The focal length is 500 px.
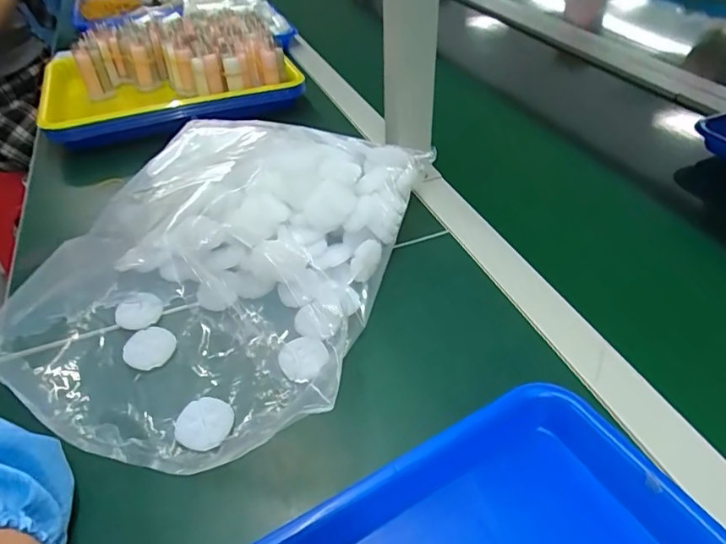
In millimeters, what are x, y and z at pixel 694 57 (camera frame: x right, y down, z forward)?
(852, -553, 1292)

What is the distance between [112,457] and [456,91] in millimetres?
420

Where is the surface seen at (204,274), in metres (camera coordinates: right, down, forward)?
(-0.137, 0.002, 0.433)

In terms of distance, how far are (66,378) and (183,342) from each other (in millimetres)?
83

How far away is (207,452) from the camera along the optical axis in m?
0.32

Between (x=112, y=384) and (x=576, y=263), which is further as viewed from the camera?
(x=576, y=263)

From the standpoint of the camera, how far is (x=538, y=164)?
23.84 inches

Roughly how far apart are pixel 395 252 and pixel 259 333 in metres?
0.14

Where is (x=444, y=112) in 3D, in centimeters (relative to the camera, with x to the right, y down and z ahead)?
(7.8, -15.4, 48.6)

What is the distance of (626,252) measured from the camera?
69.1 centimetres

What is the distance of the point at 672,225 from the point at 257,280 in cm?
55.4

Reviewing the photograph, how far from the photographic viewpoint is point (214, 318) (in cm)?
41.1

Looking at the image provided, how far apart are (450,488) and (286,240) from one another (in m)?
0.22

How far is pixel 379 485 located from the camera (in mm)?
276

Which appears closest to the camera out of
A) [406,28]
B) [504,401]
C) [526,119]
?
[504,401]

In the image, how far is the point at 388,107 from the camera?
48.6cm

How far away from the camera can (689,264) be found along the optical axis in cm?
66.5

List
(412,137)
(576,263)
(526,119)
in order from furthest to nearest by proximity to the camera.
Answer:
(576,263)
(526,119)
(412,137)

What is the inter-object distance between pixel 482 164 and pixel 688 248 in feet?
1.06

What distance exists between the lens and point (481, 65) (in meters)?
0.49

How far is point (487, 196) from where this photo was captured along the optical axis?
23.13 inches

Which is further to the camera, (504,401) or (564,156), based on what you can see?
(564,156)

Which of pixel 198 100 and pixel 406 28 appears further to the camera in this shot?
pixel 198 100
